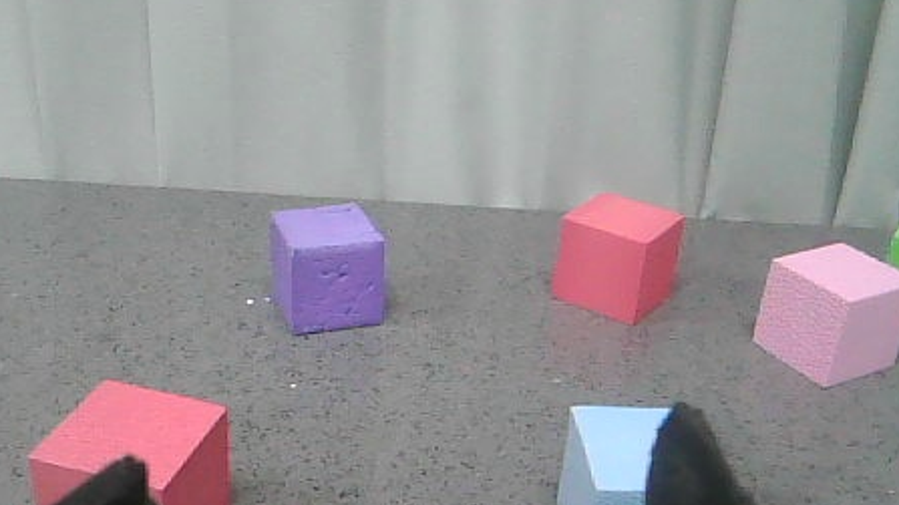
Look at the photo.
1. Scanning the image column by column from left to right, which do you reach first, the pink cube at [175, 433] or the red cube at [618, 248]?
the pink cube
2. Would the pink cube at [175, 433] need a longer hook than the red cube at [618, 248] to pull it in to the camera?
no
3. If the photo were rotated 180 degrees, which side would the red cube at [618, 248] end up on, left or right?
left
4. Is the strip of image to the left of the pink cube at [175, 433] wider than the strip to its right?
no
